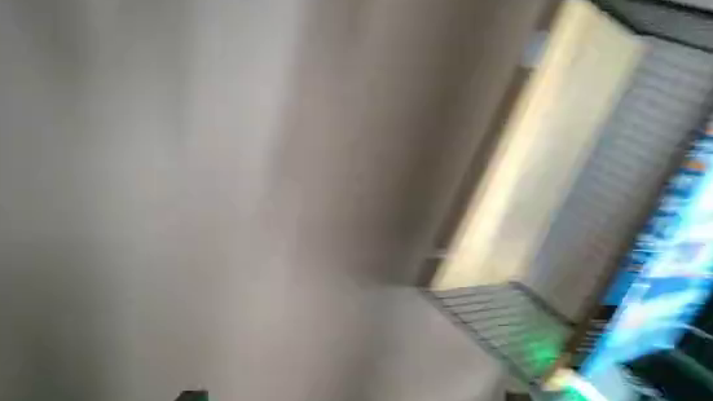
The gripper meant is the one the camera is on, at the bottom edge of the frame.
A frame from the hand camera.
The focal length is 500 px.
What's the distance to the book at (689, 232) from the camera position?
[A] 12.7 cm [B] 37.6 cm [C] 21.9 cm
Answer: B
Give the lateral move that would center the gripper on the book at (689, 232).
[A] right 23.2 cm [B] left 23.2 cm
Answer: A
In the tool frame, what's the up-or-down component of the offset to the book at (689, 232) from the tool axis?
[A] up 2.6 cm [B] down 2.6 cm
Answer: A
